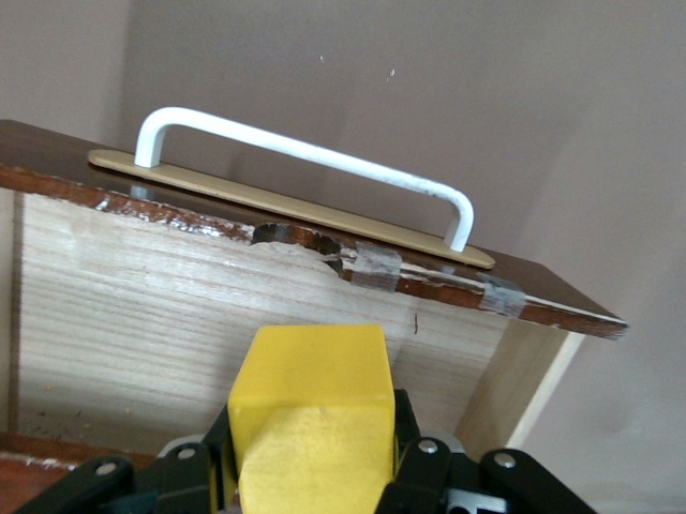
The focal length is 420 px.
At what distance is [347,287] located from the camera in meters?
0.250

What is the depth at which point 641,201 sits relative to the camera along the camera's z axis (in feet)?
1.226

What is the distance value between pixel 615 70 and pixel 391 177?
0.843 feet

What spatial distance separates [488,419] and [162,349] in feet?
0.692

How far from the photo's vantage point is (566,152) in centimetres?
35.0

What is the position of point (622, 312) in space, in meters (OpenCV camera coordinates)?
(0.284, 0.055, 0.422)

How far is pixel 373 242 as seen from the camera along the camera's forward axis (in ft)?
0.630

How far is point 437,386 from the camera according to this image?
0.931ft

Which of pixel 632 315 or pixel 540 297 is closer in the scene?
pixel 540 297

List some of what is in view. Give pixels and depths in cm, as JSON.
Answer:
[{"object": "yellow block", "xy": [311, 413], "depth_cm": 12.5}]

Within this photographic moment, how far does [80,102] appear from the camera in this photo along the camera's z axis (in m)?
0.307

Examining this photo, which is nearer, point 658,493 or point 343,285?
point 343,285

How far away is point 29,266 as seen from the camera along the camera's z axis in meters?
0.230

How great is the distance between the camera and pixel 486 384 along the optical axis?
0.276 meters

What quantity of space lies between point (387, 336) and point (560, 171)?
0.222 meters

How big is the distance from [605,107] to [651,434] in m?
0.382

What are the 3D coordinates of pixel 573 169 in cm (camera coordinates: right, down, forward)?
(19.8, -7.7, 35.7)

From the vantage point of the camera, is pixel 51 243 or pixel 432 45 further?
pixel 432 45
